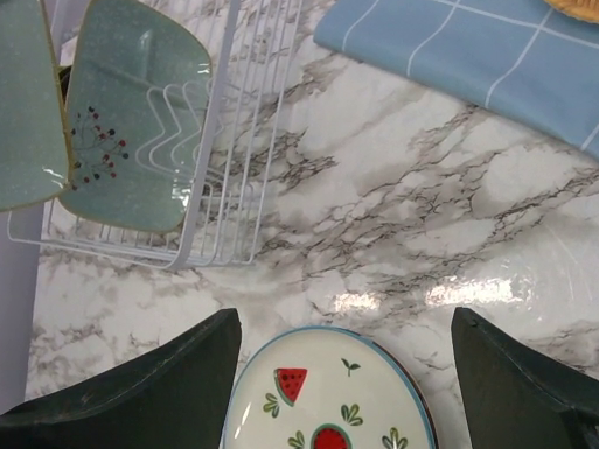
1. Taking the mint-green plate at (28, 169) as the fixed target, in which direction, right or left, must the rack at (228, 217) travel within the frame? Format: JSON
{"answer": "left"}
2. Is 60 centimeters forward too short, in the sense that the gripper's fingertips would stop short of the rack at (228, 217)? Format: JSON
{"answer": false}
